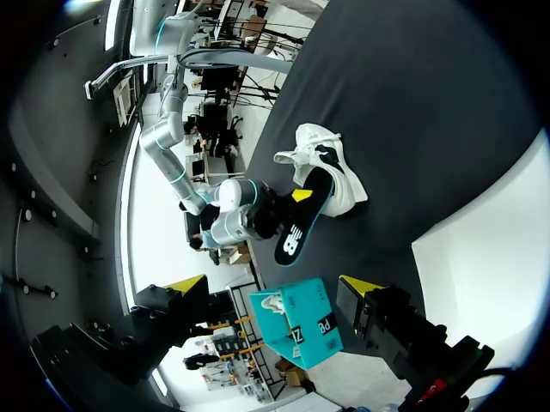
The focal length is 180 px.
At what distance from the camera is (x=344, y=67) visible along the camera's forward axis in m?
0.34

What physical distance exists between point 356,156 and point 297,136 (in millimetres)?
176

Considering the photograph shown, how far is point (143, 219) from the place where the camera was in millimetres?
2956

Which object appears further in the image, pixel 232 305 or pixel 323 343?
pixel 232 305

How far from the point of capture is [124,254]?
225.7 centimetres

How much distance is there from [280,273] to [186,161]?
3745 mm

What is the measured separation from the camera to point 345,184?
37.1cm

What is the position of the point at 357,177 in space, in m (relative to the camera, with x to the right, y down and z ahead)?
(0.196, -0.078, 0.389)

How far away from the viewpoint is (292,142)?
0.60 m

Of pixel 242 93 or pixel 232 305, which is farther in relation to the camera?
pixel 232 305

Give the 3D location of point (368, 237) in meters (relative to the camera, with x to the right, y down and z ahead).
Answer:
(0.222, 0.063, 0.381)

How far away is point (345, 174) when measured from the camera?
0.39m

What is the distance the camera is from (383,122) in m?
0.30

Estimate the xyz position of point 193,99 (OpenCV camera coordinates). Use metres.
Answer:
(-2.288, -3.183, 4.154)

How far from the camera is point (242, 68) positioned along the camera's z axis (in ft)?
3.39

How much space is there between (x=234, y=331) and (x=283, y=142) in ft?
9.30

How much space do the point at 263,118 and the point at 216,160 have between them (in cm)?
200.1

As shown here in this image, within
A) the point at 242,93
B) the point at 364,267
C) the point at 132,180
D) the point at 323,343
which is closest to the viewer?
the point at 364,267

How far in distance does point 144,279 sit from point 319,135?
11.650ft

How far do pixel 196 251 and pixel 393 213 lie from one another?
133.50 inches

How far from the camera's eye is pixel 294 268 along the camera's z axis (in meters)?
0.70

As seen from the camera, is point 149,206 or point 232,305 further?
point 149,206

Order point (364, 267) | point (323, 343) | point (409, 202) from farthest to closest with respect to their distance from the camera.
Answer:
point (323, 343) > point (364, 267) > point (409, 202)
